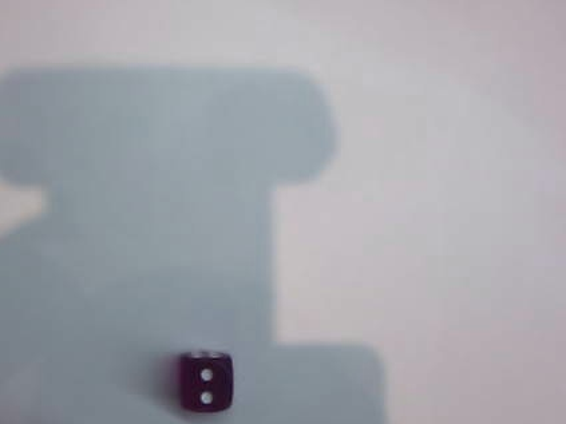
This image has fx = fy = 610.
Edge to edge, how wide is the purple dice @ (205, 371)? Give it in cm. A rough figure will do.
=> 1 centimeter
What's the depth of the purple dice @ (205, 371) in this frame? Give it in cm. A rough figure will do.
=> 13 centimeters
